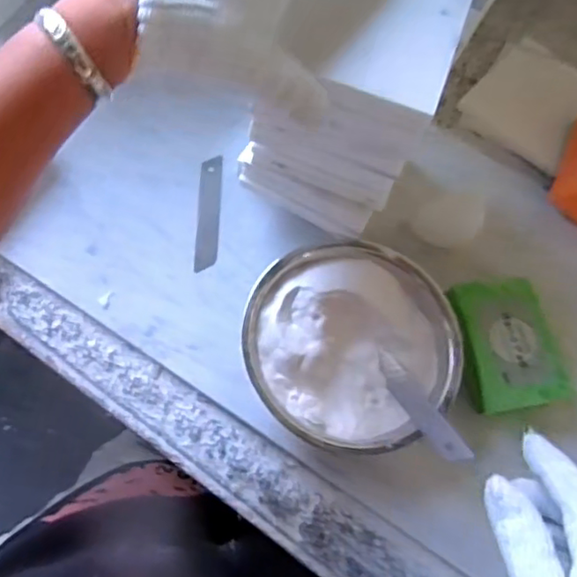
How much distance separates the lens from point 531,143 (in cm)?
56.8

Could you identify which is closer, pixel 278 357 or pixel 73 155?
pixel 278 357

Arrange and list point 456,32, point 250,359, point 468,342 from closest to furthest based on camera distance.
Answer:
point 456,32, point 250,359, point 468,342

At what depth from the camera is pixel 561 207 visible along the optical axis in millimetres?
549

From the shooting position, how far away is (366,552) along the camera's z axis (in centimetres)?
45.7

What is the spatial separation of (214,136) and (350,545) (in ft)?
1.10

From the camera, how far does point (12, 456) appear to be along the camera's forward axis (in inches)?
45.80

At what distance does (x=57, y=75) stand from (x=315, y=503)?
34.1cm

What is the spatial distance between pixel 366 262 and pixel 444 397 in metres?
0.11

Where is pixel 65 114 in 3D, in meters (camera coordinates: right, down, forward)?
(-0.111, -0.087, 0.291)

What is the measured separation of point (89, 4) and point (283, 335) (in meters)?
0.26

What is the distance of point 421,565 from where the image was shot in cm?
46.2

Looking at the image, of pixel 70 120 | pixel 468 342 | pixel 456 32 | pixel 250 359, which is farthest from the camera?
pixel 468 342

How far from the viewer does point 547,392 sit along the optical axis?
48.1cm

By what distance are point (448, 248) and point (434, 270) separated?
0.80 inches

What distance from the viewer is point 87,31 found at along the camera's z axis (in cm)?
27.8

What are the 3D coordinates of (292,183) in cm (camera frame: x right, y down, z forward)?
(0.1, -7.8, 45.9)

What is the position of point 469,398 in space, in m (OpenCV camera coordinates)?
(0.130, 0.081, 0.494)

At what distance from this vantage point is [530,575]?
1.149 ft

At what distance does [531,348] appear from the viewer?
1.598 feet

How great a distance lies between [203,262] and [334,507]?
0.678 feet

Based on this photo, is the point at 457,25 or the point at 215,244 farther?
the point at 215,244

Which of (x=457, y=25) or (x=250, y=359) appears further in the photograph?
(x=250, y=359)
